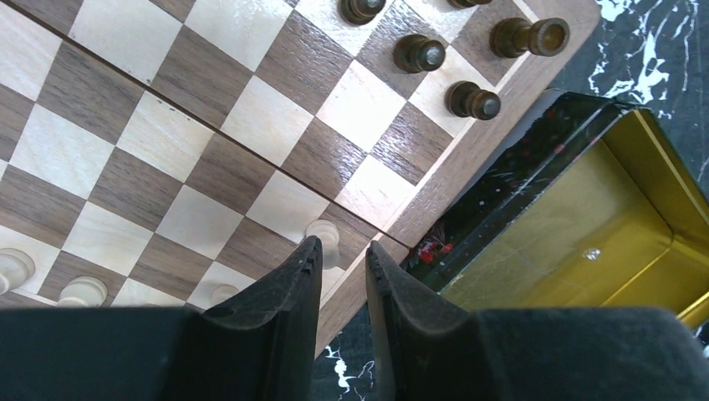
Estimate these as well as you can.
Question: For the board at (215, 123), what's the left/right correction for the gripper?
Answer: left by 0.054 meters

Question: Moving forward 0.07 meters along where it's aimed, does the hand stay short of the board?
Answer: no

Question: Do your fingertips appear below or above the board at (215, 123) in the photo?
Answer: below

